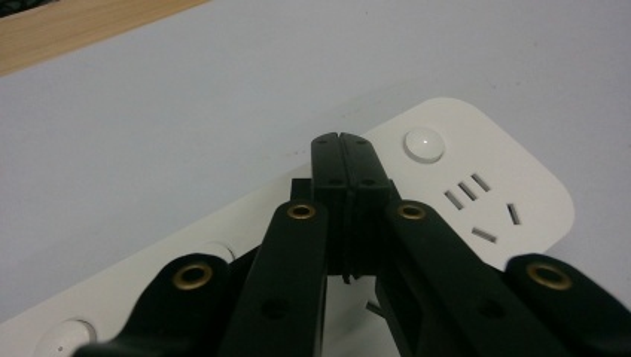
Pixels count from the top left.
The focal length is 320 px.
Q1. Determine the physical width of the round button.
A1. approximately 15 millimetres

Q2. Quick one: depth of the power strip?
A2. approximately 112 millimetres

